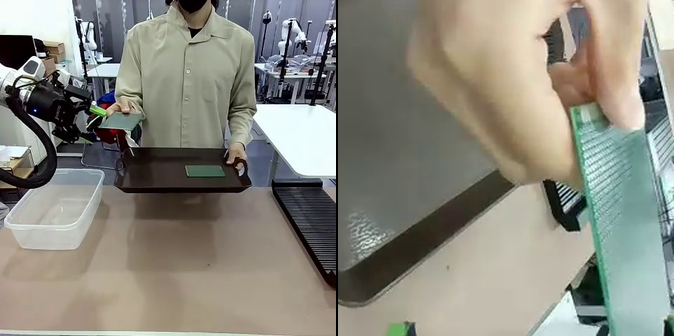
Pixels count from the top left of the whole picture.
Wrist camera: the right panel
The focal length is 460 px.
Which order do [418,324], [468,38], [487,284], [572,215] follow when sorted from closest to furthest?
[468,38]
[418,324]
[487,284]
[572,215]

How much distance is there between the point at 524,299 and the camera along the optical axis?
0.720m

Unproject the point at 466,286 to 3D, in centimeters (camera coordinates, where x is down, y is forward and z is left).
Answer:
(16.2, 61.1, 5.6)

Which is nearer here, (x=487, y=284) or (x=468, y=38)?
(x=468, y=38)

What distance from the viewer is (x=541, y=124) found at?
0.541ft

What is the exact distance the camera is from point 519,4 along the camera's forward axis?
151mm

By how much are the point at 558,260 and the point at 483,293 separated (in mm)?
227

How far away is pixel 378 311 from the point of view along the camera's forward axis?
19.13 inches

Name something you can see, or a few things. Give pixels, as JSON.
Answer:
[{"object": "held board", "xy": [623, 245]}]

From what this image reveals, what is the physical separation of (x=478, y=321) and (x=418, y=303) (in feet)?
0.389

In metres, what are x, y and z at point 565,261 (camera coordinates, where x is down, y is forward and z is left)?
(0.175, 0.841, -0.110)

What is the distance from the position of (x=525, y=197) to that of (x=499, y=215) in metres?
0.083

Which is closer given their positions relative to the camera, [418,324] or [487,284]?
[418,324]

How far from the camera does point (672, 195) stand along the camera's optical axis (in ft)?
6.146

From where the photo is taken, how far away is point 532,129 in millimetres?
166

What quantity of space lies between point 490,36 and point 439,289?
471 mm

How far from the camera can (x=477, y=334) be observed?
0.614 meters

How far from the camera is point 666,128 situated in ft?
6.564
